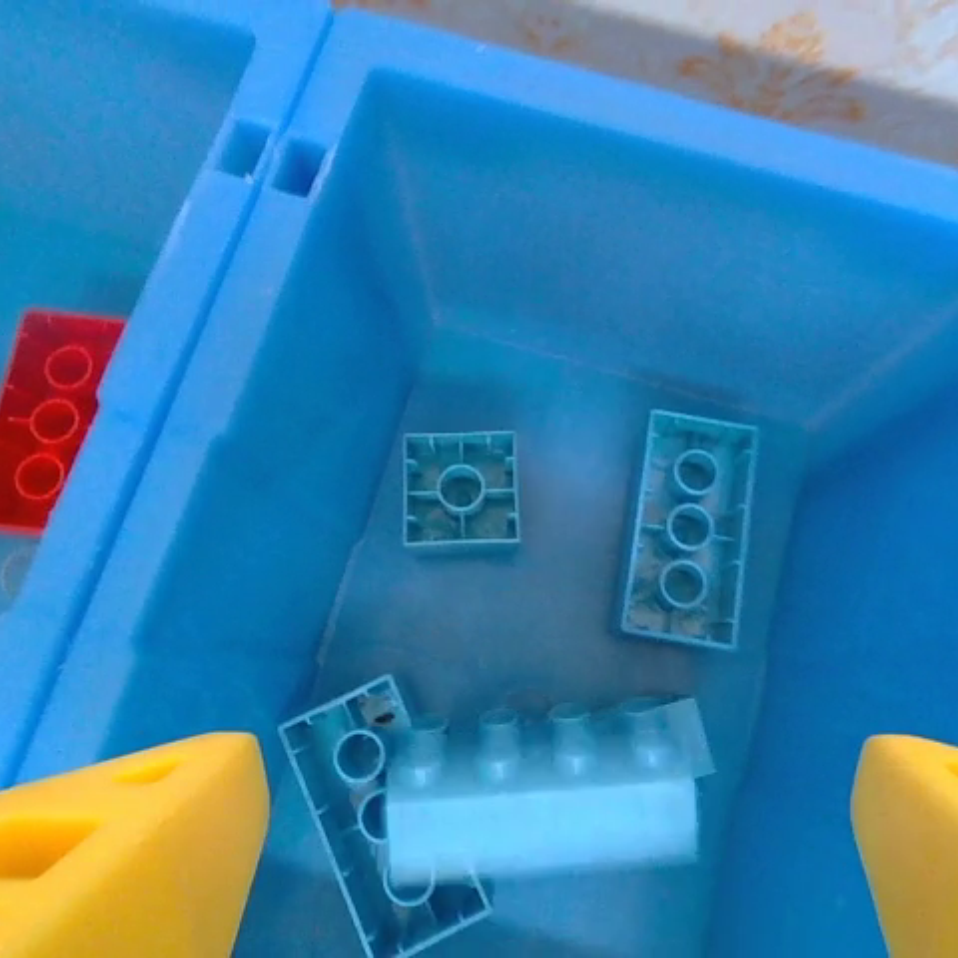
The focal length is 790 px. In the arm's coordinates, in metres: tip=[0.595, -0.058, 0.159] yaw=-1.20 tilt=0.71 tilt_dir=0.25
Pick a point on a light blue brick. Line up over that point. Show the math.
Light blue brick: at (573, 789)
Where the gripper would land: (524, 730)
Gap right in the image ≈ 0.011 m
Gap up in the image ≈ -0.012 m
Image right, in the arm's axes = (cos(yaw), sin(yaw)) = (cos(-1.20), sin(-1.20)) = (0.362, -0.932)
Image up, in the arm's axes = (-sin(yaw), cos(yaw)) = (0.932, 0.362)
Move = gap right × image right + gap up × image up = 0.011 × (0.362, -0.932) + (-0.012) × (0.932, 0.362) = (-0.007, -0.015) m
Target = tip + move = (0.595, -0.058) + (-0.007, -0.015) = (0.588, -0.073) m
Distance to move = √((-0.007)² + (-0.015)²) = 0.017 m
Lined up before moving (within 0.02 m)? 0.017 < 0.02, so yes
